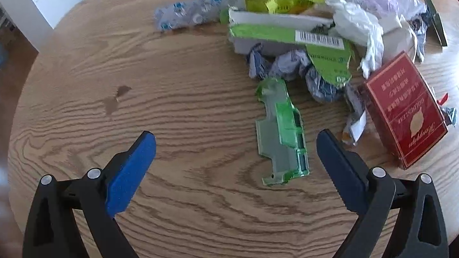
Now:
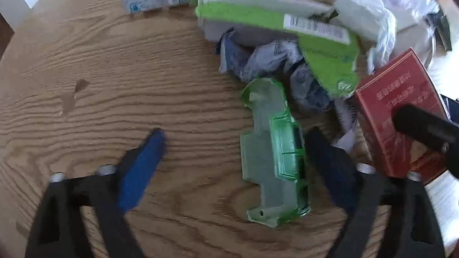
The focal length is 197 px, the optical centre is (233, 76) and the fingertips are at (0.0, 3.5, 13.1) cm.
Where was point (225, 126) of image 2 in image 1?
[244, 116]
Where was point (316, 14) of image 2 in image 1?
[319, 26]
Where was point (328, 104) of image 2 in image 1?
[335, 93]
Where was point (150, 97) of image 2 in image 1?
[185, 97]
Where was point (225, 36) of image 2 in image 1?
[253, 49]
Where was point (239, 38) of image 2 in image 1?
[265, 51]
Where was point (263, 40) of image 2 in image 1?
[282, 51]
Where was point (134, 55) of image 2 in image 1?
[168, 65]
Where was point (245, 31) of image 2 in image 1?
[269, 45]
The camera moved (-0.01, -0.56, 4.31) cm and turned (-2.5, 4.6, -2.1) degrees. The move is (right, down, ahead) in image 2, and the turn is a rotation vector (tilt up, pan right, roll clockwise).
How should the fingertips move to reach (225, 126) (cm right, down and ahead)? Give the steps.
Match in image 1: (244, 116)
Lens distortion: small
With the camera's turn undone = (244, 116) rotated by (2.5, -4.6, 2.1) degrees = (227, 107)
Disparity in y = 107 - 126 = -19 px
Pixels from centre = 107 - 76 = 31 px
Depth = (focal length * move down - pixels from centre * move ahead) / disparity = (197 * (-0.56) - 31 * 4.31) / (-19) = (-110.32 - 133.61) / (-19) = -243.93 / (-19) = 12.8 cm
Right of the camera ≈ -0.6 cm
Down from the camera ≈ 3.4 cm
Offset = (right, down, depth) - fingertips = (-0.6, 3.4, 12.8) - (0.0, 3.5, 13.1) = (-0.6, -0.1, -0.3) cm
If I closed now, would that point be between the fingertips? yes
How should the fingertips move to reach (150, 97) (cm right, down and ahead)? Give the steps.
Match in image 1: (185, 97)
Lens distortion: too large to triangulate
Depth by eye ≈ 13.4 cm
Right of the camera ≈ -6.0 cm
Down from the camera ≈ 1.5 cm
Offset = (right, down, depth) - fingertips = (-6.0, 1.5, 13.4) - (0.0, 3.5, 13.1) = (-6.0, -2.0, 0.3) cm
If I closed now, would that point be between the fingertips? no
